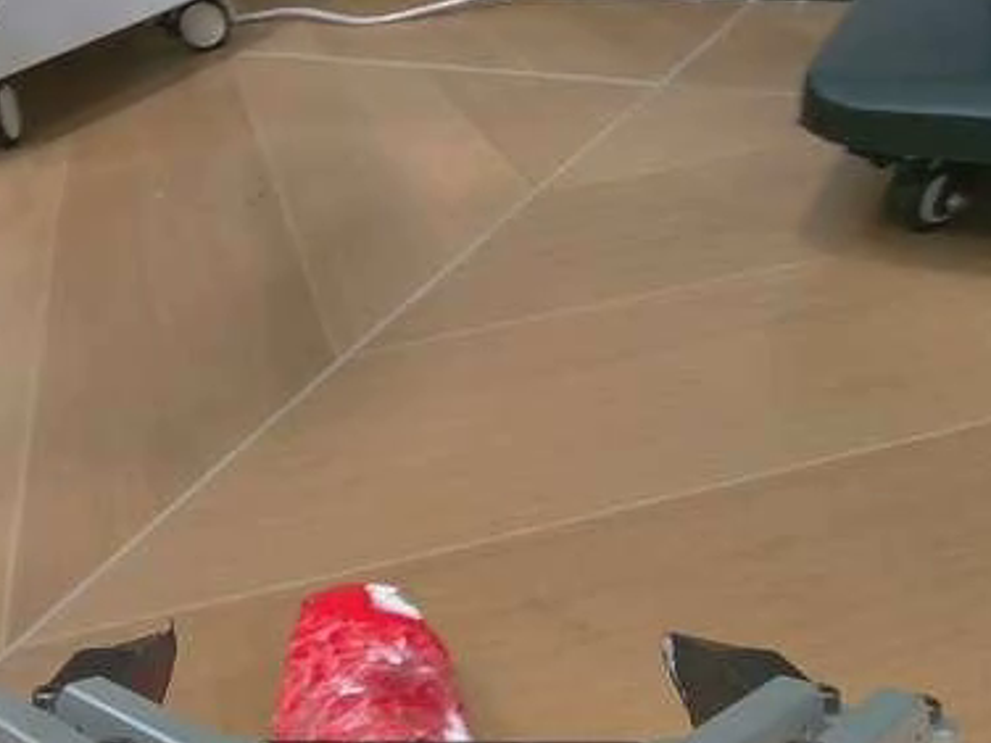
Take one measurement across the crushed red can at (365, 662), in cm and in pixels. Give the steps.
Actual size ~ 4.3 cm
Edge pixels: (285, 662), (452, 662)
Apparent size = 452 - 285 = 167 px
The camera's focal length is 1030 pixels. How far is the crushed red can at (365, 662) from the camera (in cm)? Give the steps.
Distance from the camera = focal length * actual size / apparent size = 1030 * 4.3 / 167 = 26.5 cm
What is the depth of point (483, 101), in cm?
73.3
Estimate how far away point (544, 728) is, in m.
0.29
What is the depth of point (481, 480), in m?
0.39
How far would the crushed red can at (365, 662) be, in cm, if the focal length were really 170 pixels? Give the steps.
Distance from the camera = focal length * actual size / apparent size = 170 * 4.3 / 167 = 4.4 cm
